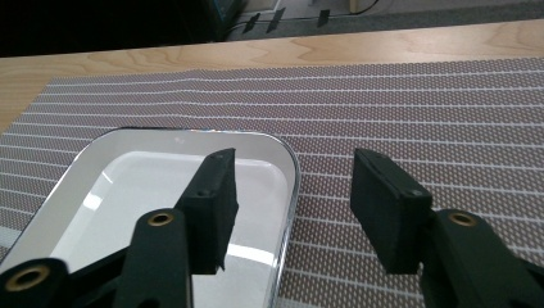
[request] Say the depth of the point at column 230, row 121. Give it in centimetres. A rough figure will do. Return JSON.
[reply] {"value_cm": 19}
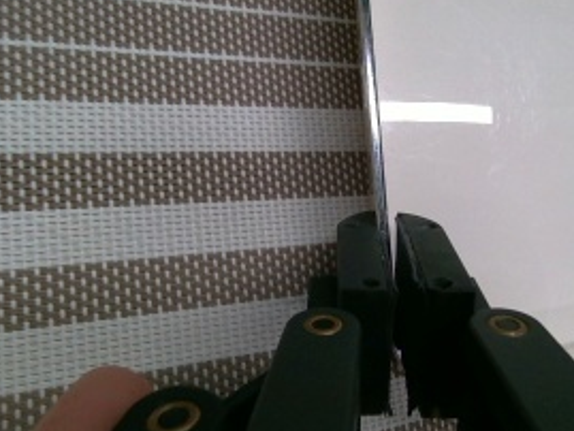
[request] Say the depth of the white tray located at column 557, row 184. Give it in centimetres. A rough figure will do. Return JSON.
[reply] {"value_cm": 12}
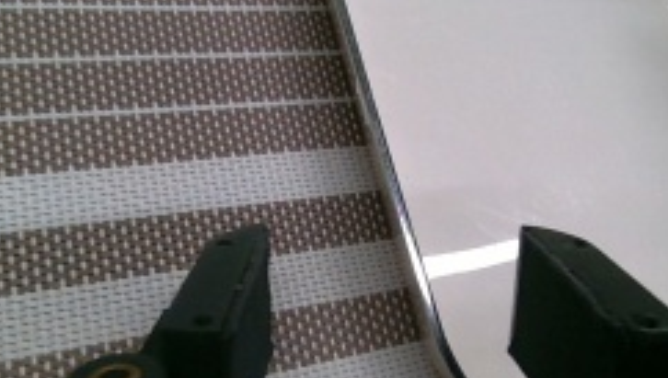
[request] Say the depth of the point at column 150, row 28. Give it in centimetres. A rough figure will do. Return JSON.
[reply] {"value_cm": 13}
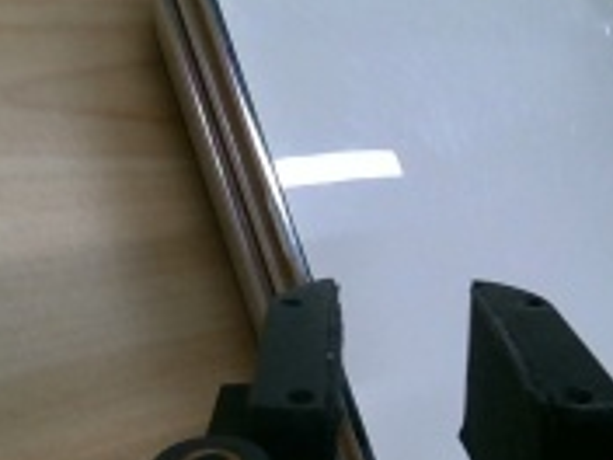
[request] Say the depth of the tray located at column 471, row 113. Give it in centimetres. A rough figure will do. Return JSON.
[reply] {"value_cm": 18}
